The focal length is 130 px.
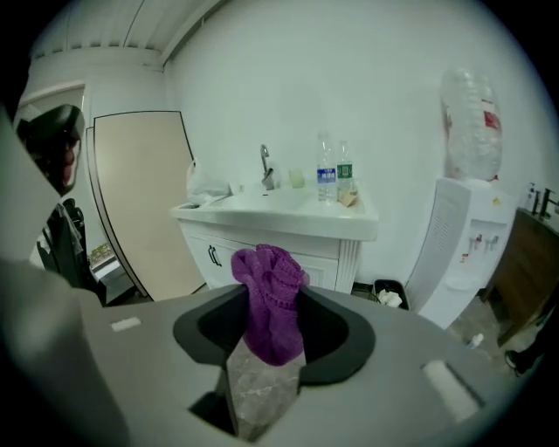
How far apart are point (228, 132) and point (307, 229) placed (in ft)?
3.271

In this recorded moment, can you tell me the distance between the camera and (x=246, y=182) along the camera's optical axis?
0.949 metres

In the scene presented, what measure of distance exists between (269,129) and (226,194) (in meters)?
0.524

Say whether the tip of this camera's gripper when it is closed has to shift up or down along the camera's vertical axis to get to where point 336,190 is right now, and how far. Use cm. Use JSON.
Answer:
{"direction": "up", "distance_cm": 15.3}

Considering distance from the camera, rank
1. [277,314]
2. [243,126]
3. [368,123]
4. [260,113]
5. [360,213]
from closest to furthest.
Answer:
[277,314] < [360,213] < [368,123] < [260,113] < [243,126]

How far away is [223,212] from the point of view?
394mm

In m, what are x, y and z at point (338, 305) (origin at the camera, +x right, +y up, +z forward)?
(0.036, -0.050, 0.069)

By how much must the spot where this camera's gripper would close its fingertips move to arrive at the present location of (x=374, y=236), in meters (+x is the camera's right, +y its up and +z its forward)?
(0.188, 0.027, 0.111)

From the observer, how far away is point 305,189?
2.266 feet

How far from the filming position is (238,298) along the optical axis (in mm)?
84

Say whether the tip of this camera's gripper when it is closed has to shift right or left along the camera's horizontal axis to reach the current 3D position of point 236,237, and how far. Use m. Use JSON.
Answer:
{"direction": "left", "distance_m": 0.155}

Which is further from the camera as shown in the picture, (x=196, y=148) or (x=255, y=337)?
(x=196, y=148)

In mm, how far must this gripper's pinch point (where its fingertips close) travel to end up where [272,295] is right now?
14

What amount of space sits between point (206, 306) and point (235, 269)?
44 mm

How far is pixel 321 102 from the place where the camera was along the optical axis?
0.518 meters

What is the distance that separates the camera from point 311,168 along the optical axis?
2.263 feet

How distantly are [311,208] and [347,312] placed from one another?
364 millimetres

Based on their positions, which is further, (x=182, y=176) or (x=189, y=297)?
(x=182, y=176)

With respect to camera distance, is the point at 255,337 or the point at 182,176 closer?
the point at 255,337

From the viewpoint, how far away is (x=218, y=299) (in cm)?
7.4

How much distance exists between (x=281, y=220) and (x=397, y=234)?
0.713 metres

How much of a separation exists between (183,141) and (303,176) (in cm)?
133.2

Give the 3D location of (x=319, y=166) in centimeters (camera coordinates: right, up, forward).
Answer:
(12.5, 17.3, 38.1)

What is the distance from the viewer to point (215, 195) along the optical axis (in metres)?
0.822

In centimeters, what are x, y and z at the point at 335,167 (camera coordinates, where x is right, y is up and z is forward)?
(17.8, 17.2, 37.6)

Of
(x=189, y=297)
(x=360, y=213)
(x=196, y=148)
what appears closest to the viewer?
(x=189, y=297)

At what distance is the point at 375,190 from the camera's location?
0.574 metres
